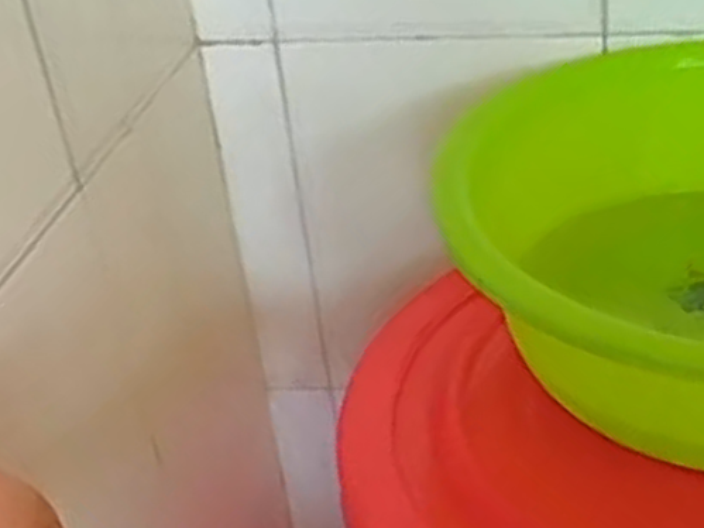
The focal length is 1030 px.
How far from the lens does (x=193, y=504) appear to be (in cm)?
102.8

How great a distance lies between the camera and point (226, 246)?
3.185 feet

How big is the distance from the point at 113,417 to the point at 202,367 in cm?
9.4

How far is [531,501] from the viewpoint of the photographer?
0.553 metres

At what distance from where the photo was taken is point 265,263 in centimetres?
91.5

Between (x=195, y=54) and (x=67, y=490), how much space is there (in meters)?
0.433

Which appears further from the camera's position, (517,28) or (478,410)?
(517,28)

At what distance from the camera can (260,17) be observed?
2.650ft

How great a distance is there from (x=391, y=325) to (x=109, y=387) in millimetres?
417

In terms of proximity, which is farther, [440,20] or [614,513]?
[440,20]

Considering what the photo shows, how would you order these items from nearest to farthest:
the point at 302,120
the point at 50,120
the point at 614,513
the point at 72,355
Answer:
the point at 614,513 < the point at 50,120 < the point at 302,120 < the point at 72,355

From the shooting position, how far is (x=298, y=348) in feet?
3.102

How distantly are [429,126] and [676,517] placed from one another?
0.414 m

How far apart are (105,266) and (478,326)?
43.8 cm

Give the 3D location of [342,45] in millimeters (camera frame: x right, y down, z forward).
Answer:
(-5, -164, 818)

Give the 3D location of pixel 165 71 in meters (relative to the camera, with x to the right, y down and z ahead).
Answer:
(-0.138, -0.144, 0.840)

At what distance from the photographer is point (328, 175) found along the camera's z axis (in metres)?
0.873

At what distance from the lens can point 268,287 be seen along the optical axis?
925 millimetres

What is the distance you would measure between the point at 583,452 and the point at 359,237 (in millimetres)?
364

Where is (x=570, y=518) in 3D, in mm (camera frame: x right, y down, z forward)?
(118, 138, 542)

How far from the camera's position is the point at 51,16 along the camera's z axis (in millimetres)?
817

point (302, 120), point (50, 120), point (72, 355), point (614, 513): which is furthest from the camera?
point (72, 355)

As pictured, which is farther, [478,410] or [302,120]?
[302,120]
